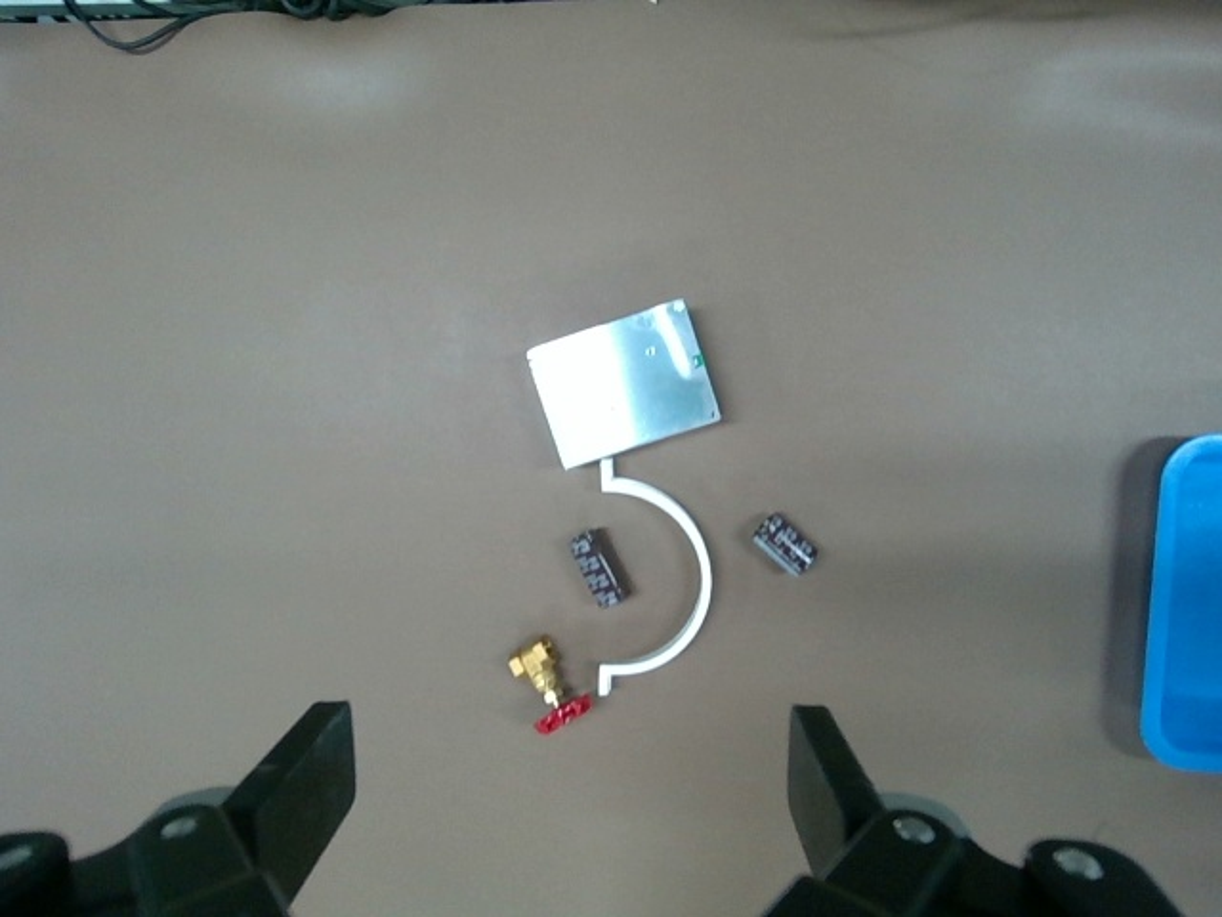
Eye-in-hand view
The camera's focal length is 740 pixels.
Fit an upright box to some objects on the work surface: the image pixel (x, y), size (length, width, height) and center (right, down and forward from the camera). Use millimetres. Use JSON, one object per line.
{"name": "brass valve", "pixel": [537, 661], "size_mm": [72, 45, 35], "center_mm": [-53, 189, 626]}

